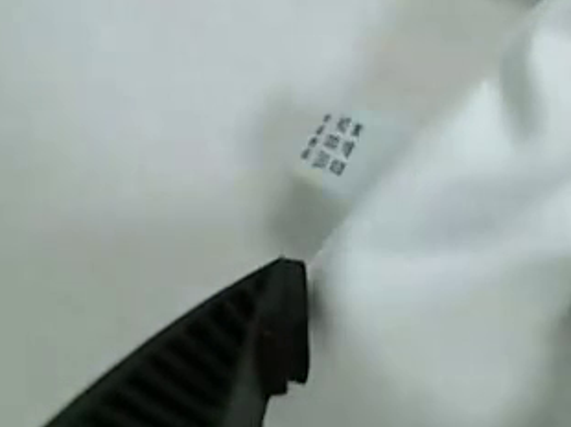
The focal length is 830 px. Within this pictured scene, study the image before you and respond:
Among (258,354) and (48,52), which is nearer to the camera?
(258,354)

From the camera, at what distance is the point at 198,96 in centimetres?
15.5

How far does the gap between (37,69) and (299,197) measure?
0.056 m

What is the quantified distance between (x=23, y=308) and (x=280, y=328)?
6.3cm

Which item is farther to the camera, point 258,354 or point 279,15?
point 279,15

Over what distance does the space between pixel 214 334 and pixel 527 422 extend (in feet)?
0.193

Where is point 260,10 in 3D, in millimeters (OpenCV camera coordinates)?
(-5, -38, 153)

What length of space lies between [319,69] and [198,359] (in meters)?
0.064

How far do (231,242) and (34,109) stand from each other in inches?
1.80

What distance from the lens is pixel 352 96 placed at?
0.495ft

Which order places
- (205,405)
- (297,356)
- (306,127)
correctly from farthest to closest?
(306,127), (297,356), (205,405)

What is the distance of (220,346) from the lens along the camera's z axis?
114 mm

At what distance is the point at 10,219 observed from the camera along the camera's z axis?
163mm

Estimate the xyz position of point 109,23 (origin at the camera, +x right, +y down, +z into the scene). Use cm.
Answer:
(-3.3, -3.6, 15.9)

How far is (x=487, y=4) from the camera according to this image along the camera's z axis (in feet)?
0.482

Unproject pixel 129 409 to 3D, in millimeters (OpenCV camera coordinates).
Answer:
(-18, 23, 102)

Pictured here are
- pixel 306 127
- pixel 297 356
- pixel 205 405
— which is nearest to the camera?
pixel 205 405

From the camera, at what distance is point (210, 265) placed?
0.156 meters

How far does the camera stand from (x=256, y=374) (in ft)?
0.381

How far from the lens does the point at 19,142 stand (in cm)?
16.3

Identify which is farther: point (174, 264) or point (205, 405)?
point (174, 264)

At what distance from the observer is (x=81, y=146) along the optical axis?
16.0cm
